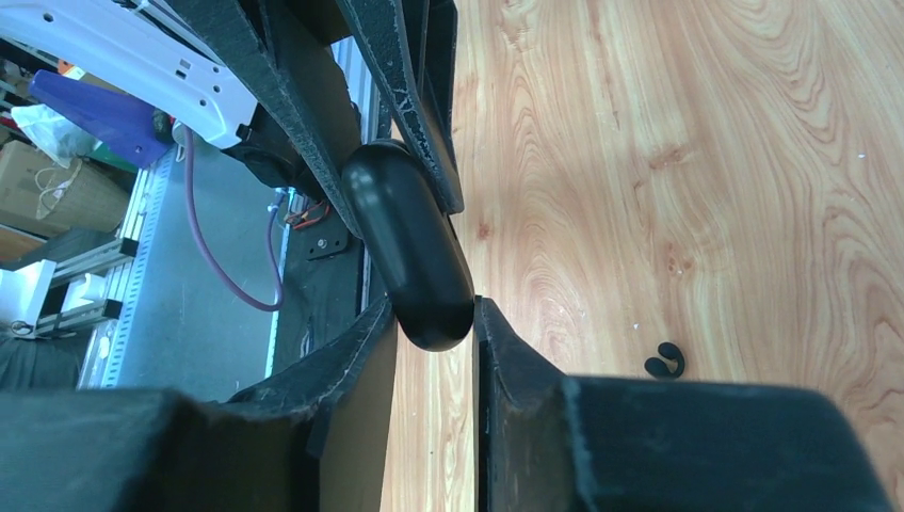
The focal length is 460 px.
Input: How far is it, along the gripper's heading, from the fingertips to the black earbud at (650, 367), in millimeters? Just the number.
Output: 62
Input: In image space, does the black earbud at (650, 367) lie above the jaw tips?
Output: no
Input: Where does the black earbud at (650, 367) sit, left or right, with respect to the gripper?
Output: right
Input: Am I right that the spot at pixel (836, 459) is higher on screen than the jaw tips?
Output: no
